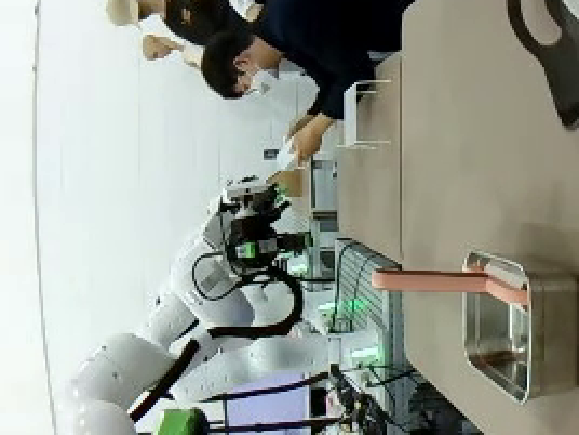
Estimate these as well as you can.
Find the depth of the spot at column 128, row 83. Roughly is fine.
434 centimeters
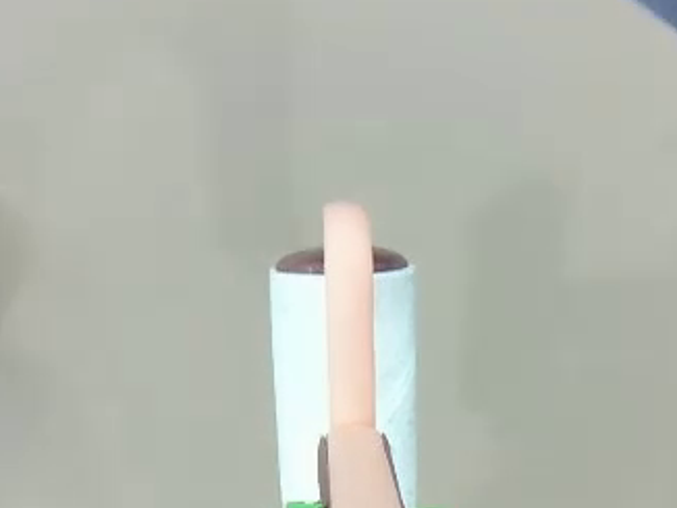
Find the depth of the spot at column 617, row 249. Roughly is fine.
43 centimeters
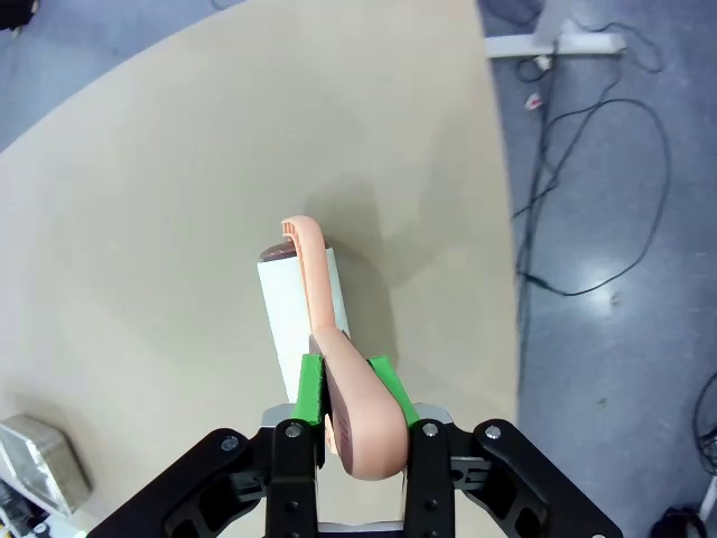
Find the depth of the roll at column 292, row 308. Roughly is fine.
21 centimeters
